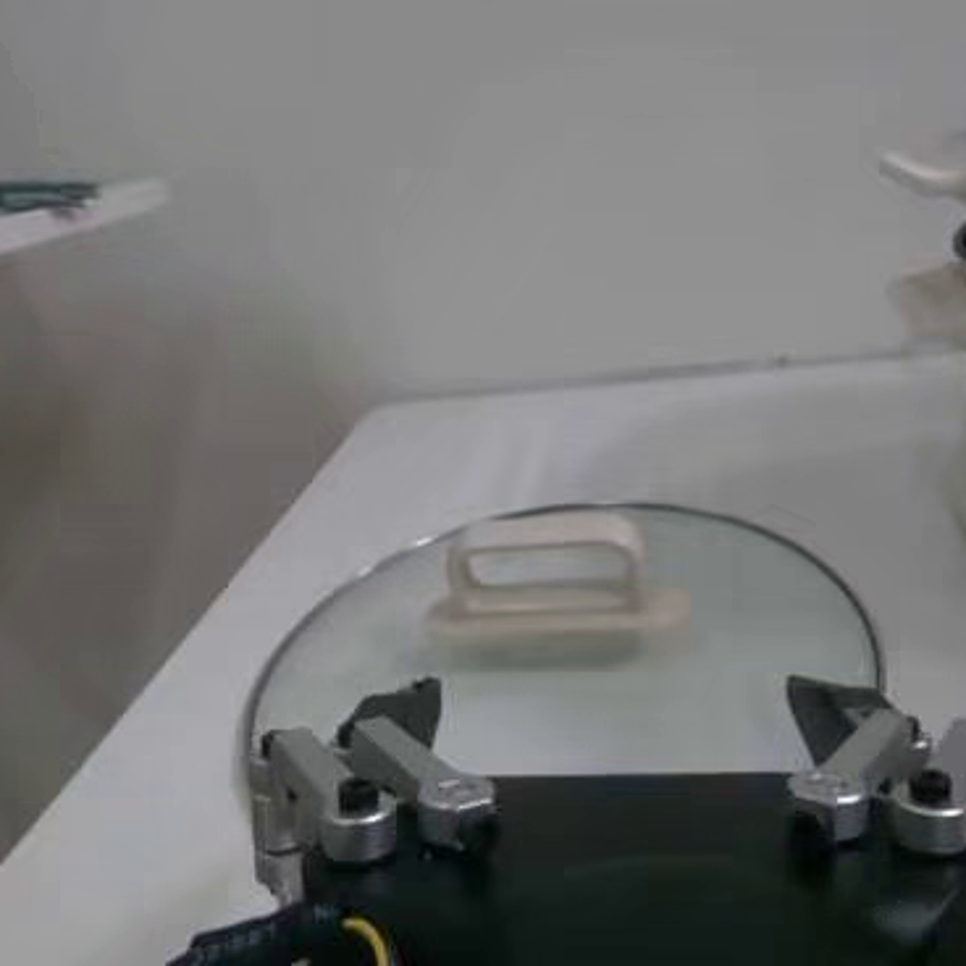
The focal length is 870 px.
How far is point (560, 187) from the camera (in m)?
0.680
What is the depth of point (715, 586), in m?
0.440
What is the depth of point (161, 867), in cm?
32.2
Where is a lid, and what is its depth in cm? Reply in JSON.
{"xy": [644, 689], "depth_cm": 37.7}
